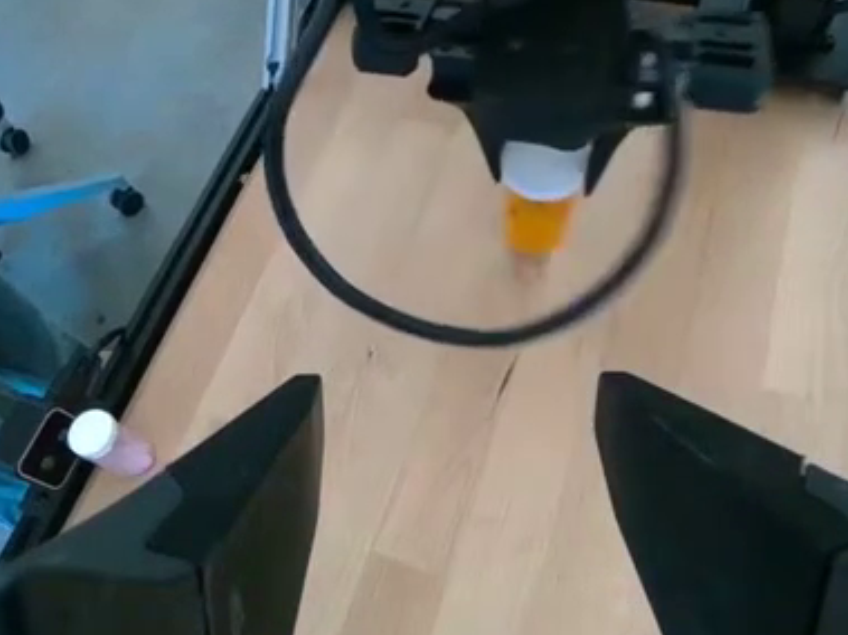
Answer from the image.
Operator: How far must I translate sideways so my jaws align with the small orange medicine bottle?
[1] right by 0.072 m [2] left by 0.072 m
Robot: [1]
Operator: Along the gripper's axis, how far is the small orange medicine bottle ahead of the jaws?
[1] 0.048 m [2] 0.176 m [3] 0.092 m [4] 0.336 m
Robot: [4]
